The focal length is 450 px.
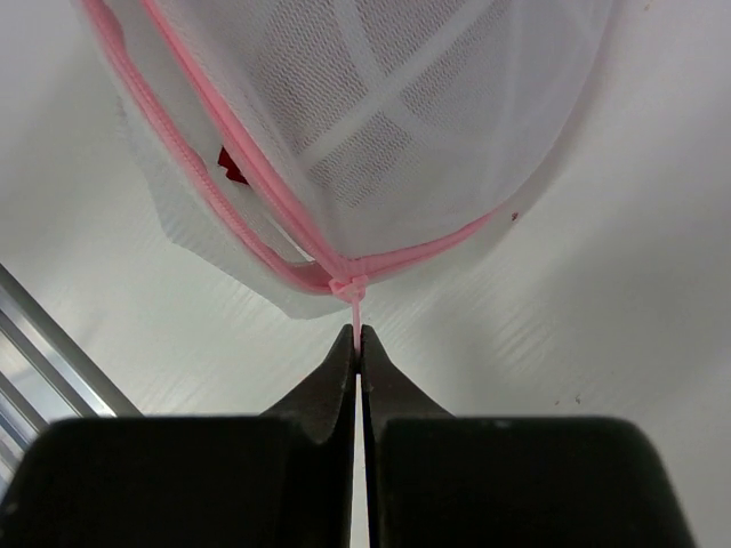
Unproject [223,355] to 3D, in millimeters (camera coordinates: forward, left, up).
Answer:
(228, 71, -41)

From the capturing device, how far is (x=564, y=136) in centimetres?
18.2

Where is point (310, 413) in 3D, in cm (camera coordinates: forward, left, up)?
(8.1, 1.0, -2.5)

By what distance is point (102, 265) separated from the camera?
239 mm

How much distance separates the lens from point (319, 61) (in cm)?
10.2

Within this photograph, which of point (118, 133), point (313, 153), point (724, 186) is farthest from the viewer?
point (118, 133)

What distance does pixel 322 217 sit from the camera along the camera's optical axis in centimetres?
12.3

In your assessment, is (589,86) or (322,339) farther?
(322,339)

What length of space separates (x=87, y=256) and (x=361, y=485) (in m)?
0.215

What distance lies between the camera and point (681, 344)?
179 mm

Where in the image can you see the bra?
(233,168)

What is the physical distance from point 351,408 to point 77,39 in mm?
254

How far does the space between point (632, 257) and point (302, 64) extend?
152 millimetres

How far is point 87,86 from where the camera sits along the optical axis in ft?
0.757

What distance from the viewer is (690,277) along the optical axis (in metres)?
0.176

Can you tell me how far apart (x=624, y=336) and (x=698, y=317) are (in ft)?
0.092

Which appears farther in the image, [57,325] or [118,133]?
[57,325]

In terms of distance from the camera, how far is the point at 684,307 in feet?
0.583
